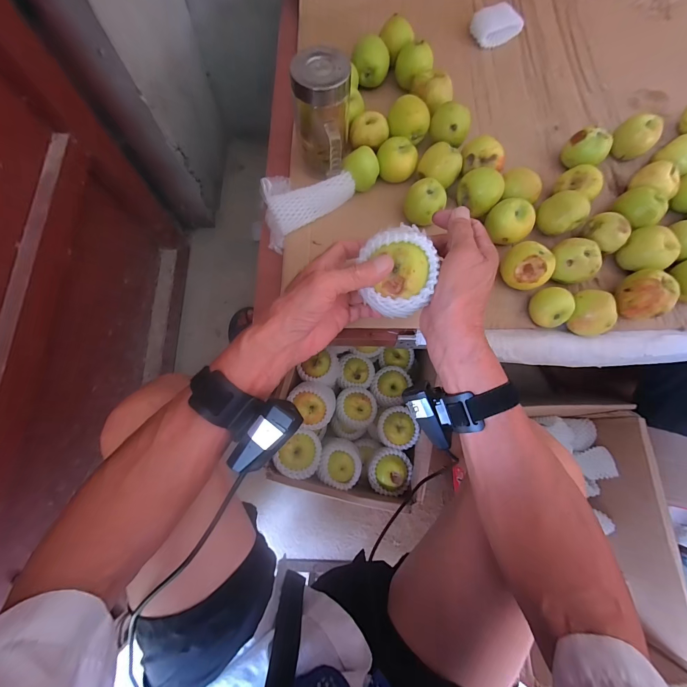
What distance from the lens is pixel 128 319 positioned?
689 mm

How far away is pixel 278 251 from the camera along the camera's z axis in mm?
453

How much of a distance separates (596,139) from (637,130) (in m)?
0.083

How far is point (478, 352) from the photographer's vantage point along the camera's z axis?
0.272 meters

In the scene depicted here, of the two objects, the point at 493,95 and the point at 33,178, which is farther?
the point at 493,95

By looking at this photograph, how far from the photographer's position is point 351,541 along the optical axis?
0.713m

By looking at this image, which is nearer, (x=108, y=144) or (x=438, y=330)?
(x=438, y=330)

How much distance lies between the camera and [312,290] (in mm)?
266

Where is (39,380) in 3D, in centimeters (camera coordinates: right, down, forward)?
(-44.4, 5.4, 46.0)

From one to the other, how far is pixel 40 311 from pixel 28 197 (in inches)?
6.80

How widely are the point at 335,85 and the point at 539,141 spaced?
36.8cm

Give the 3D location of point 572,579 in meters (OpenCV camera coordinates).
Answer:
(0.174, 0.179, 0.239)

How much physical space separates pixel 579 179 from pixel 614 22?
0.475m

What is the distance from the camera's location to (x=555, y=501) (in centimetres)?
25.0

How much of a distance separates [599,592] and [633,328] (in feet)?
1.170

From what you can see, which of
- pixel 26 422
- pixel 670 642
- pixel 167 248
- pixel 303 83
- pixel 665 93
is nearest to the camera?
pixel 303 83

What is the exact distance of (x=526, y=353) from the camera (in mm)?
416

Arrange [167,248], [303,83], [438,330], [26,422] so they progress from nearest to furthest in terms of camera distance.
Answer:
1. [438,330]
2. [303,83]
3. [26,422]
4. [167,248]

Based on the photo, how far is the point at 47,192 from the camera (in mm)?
475

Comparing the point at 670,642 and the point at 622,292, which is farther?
the point at 670,642

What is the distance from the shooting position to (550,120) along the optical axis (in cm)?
54.5

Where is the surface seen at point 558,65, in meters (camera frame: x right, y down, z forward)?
(0.396, -0.514, 0.581)

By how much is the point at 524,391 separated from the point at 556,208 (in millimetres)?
531
